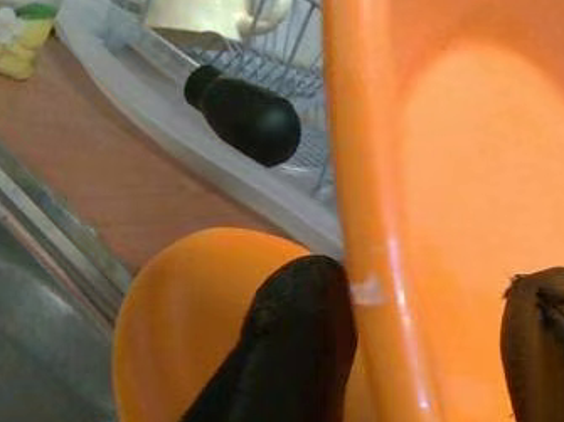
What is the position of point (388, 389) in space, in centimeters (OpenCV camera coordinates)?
(1.1, 1.9, 7.0)

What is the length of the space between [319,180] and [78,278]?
8.66 inches

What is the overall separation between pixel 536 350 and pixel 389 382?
2.0 centimetres

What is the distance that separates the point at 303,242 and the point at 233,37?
188 mm

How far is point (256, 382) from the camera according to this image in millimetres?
67

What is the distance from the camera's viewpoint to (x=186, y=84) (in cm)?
43.8

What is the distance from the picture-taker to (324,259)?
81 mm

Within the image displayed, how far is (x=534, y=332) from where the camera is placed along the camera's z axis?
0.256 ft

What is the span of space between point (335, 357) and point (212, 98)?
363 mm

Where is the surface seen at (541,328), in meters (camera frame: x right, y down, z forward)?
(0.030, 0.014, 0.076)

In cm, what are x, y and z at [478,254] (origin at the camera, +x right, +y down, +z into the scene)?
(3.8, 0.9, 12.8)

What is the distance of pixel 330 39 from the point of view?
0.237ft

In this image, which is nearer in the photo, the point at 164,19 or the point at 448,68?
the point at 448,68

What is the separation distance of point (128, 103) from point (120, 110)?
17 millimetres

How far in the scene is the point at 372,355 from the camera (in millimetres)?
71

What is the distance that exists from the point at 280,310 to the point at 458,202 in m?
0.066

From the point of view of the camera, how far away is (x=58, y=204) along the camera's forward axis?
1.000 ft

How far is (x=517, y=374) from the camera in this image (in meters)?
0.084

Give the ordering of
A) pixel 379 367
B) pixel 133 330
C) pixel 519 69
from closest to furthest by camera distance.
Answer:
pixel 379 367 < pixel 519 69 < pixel 133 330

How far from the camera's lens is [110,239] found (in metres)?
0.311

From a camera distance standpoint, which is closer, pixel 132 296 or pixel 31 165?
pixel 132 296

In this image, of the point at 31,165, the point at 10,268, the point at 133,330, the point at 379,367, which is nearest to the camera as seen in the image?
the point at 379,367

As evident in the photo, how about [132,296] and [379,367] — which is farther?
[132,296]
